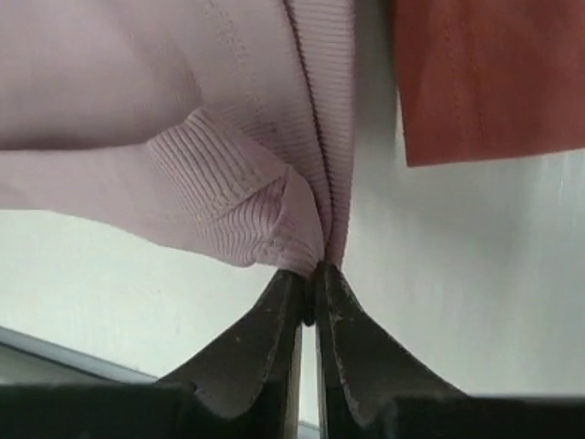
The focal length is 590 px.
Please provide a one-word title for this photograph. Grasping
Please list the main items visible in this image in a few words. Pink garment, reddish fabric, black gripper, pale surface
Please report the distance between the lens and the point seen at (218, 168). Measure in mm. Approx. 158 mm.
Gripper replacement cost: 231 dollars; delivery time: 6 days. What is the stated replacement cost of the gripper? The stated replacement cost of the gripper is 231 dollars.
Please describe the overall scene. A black two-fingered gripper is positioned at the edge of a pink garment with ribbed trim, which lies on a pale surface. A separate piece of reddish-brown fabric lies at the upper right.
